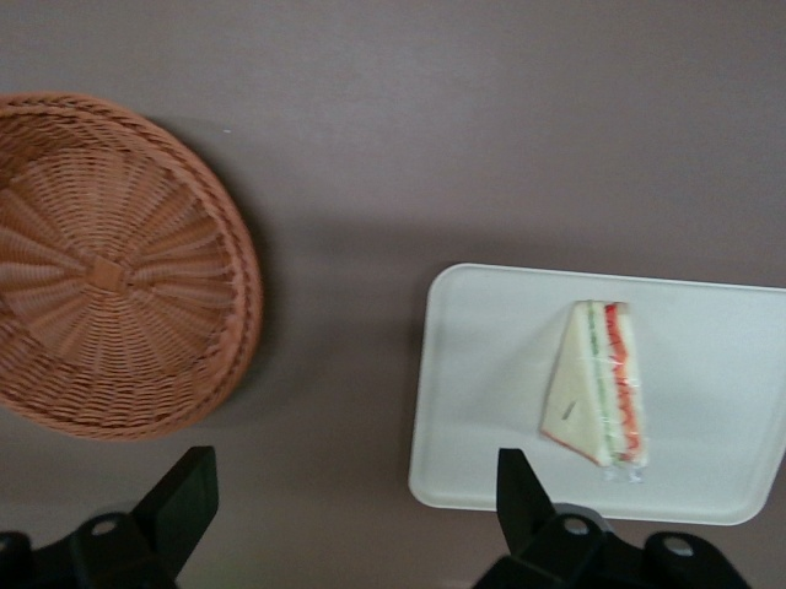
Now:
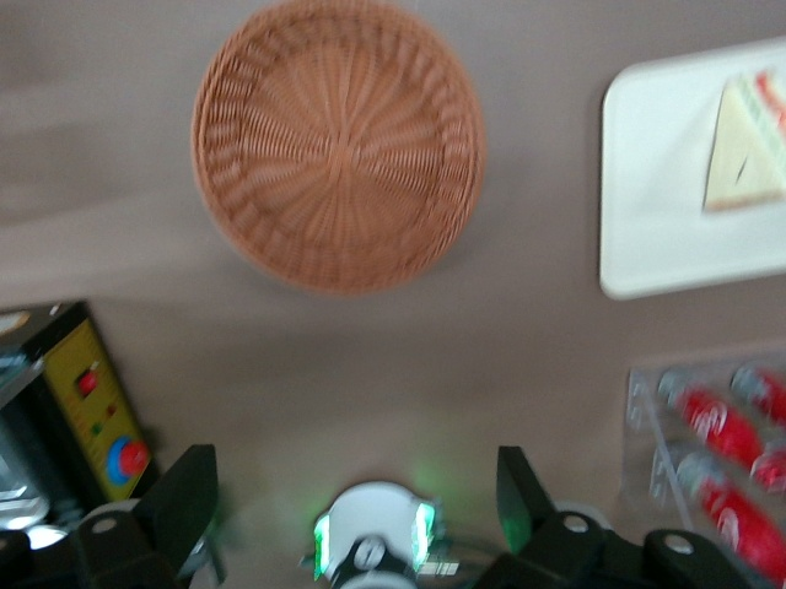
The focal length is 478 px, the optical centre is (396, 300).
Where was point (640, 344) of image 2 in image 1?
[452, 563]
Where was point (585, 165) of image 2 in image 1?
[405, 351]
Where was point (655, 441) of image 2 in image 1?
out of view
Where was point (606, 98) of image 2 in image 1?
[432, 290]
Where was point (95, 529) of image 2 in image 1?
on the gripper
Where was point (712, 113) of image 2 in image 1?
[557, 332]
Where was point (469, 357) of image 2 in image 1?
[245, 530]
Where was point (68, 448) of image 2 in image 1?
out of view
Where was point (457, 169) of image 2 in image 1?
[235, 322]
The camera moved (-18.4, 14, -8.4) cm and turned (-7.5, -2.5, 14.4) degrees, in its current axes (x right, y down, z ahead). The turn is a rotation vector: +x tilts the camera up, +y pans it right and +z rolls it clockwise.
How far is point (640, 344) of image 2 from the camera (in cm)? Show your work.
Match in image 1: (452, 563)
Lens distortion: small
Corrected for the turn = (452, 563) rotated by (7.5, 2.5, -14.4) degrees = (522, 466)
Disparity in y = 466 - 344 = 122 px
Pixels from centre = 466 - 300 = 166 px
Depth = (focal length * move down - pixels from centre * move ahead) / disparity = (478 * 14 - 166 * (-8.4)) / 122 = (6692 - (-1394.4)) / 122 = 8086.4 / 122 = 66.3 cm
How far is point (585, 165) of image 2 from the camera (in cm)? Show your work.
Match in image 1: (405, 351)
Lens distortion: small
Corrected for the turn = (405, 351) rotated by (7.5, 2.5, -14.4) degrees = (430, 282)
Disparity in x = 430 - 585 = -155 px
Pixels from centre = 430 - 396 = 34 px
Depth = (focal length * move right - pixels from centre * move ahead) / disparity = (478 * (-18.4) - 34 * (-8.4)) / (-155) = (-8795.2 - (-285.6)) / (-155) = -8509.6 / (-155) = 54.9 cm
